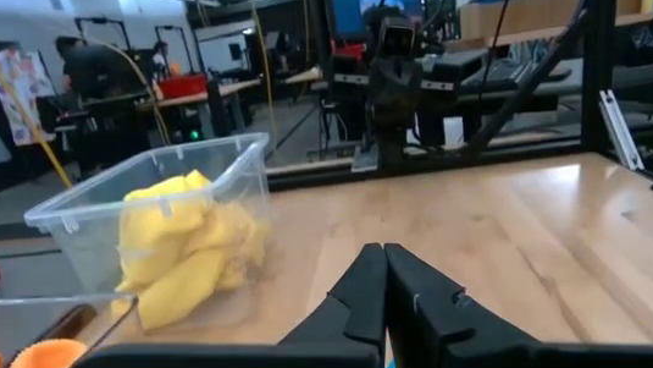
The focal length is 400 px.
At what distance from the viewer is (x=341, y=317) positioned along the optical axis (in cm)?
6.5

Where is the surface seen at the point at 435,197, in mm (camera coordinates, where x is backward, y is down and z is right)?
(-622, 22, 174)

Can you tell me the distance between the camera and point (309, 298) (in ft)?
1.381

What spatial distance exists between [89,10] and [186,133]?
6.713 ft

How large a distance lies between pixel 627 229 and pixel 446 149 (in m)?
0.414

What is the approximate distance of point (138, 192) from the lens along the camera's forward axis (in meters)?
0.427

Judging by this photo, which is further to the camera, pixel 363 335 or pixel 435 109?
pixel 435 109

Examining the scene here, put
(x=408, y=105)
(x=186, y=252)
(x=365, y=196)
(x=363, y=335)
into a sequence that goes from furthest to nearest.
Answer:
(x=365, y=196) > (x=408, y=105) > (x=186, y=252) > (x=363, y=335)

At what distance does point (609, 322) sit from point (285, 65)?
211.86 inches

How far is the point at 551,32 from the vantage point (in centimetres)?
206.4

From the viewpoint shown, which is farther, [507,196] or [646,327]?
[507,196]

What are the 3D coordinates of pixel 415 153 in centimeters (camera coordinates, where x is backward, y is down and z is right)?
(-79.2, -6.1, 18.0)

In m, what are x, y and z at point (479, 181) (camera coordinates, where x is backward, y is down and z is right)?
(-0.652, -0.004, 0.257)

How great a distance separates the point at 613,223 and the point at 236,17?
5.640m

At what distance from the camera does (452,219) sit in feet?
1.768

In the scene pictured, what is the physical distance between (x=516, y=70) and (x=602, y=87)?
1.770 feet

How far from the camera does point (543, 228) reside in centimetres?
46.6

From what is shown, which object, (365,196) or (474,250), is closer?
(474,250)

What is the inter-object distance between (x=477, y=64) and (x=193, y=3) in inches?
199.08

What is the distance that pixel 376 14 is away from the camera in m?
0.601

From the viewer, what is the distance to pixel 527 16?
2124 mm

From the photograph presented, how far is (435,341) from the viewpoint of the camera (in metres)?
0.060

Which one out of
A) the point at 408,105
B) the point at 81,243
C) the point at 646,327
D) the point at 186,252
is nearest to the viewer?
the point at 646,327
